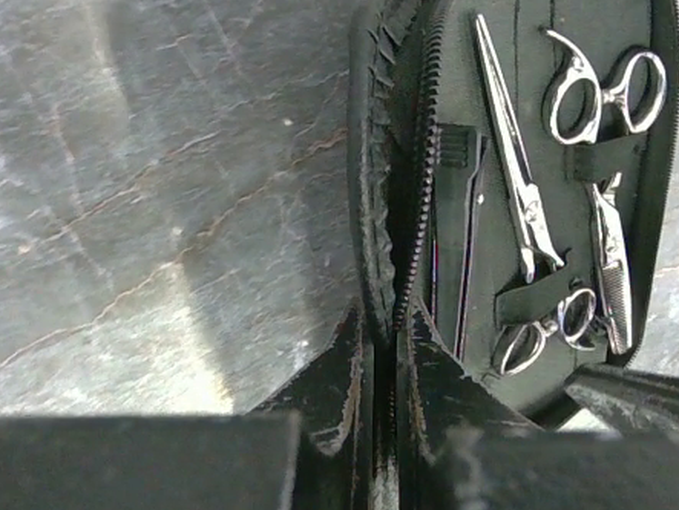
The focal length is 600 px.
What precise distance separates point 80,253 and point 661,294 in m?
0.28

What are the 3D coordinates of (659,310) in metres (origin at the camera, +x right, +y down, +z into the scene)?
(0.174, 0.030, 0.312)

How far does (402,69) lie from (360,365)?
0.08 meters

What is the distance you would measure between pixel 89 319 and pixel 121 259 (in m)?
0.02

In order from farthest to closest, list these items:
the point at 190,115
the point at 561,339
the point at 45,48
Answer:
the point at 561,339, the point at 190,115, the point at 45,48

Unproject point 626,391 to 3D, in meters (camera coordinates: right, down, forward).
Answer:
(0.113, 0.054, 0.228)

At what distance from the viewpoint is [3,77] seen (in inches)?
4.81

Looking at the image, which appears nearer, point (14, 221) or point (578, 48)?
point (14, 221)

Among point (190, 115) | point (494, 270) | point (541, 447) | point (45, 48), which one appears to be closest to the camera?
point (541, 447)

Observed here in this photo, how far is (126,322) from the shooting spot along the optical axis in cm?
15.7

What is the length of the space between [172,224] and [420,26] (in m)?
0.08

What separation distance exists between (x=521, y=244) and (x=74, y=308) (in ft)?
0.48

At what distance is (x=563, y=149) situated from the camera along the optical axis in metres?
0.21

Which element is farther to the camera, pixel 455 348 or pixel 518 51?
pixel 455 348

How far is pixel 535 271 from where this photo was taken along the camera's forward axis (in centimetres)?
22.5

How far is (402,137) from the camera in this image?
0.497ft

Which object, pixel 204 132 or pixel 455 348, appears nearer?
pixel 204 132

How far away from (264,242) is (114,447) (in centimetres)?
13.4

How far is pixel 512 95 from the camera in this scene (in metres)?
0.19

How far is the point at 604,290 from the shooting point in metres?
0.25

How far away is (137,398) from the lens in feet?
0.55

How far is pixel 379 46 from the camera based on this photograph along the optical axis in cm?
14.3

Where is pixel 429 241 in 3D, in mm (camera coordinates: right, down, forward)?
(29, -4, 189)
